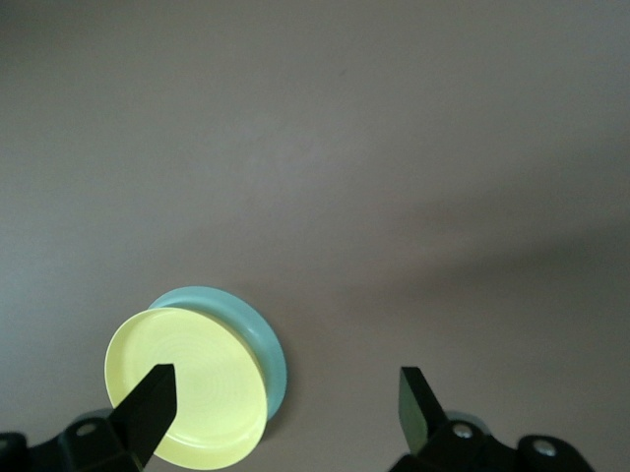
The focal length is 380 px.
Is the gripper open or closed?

Open

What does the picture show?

A yellow plate overlaps a blue round dish on a plain greyish surface, with a black gripper's two fingers at the bottom edge.

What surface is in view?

A plain, smooth greyish surface

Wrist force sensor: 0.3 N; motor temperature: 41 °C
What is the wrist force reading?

0.3 N

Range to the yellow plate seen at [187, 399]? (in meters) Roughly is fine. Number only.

0.42

